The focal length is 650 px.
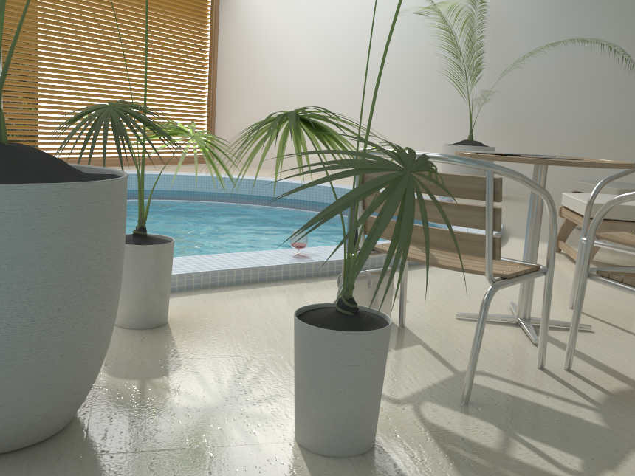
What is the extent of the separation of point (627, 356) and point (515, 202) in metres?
5.69

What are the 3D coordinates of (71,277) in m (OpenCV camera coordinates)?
(-0.54, 0.09, 1.43)

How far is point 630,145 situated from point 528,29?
2018mm

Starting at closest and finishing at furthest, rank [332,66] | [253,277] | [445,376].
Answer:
[445,376]
[253,277]
[332,66]

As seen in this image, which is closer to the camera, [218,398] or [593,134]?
[218,398]

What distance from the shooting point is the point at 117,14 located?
955 cm

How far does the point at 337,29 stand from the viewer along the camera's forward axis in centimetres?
1012

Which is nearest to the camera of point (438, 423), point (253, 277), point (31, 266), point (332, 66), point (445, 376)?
point (31, 266)

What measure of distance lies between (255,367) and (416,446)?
0.66 meters

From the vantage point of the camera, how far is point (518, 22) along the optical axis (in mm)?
8799

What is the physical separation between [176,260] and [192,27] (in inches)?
340

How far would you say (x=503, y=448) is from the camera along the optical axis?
1.71m

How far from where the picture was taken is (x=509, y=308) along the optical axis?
121 inches

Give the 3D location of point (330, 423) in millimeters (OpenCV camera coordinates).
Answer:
(31, 448, 1585)

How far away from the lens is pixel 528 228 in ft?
9.04

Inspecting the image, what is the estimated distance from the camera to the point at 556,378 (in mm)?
2230

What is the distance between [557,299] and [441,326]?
35.9 inches

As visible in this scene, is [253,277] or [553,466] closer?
[553,466]

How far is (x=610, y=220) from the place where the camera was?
3973 millimetres

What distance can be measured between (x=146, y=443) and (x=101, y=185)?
644 mm

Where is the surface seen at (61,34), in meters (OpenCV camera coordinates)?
(-3.47, -2.76, 8.78)

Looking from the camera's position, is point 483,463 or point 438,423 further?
point 438,423

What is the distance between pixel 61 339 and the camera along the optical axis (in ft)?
4.74
